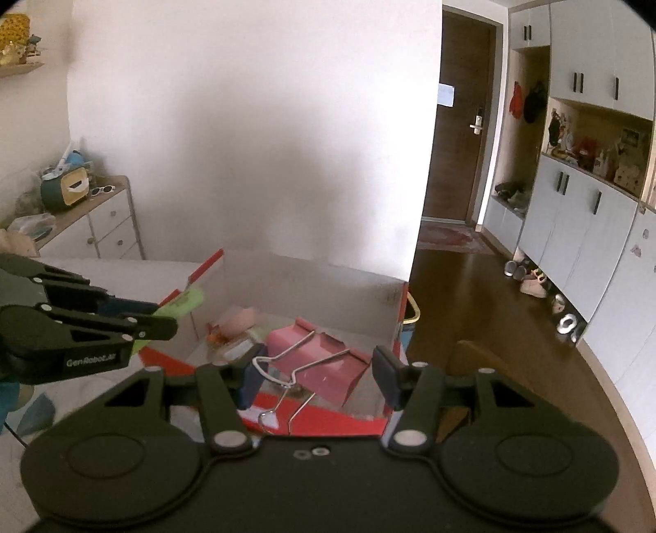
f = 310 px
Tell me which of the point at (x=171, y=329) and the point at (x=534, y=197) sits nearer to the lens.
The closer one is the point at (x=171, y=329).

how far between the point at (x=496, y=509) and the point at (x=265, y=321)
43.1 cm

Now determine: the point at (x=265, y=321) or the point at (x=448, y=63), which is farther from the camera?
The point at (x=448, y=63) is the farther one.

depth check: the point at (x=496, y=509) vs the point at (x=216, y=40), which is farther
That's the point at (x=216, y=40).

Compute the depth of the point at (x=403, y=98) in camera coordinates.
About 92.9 cm from the camera.

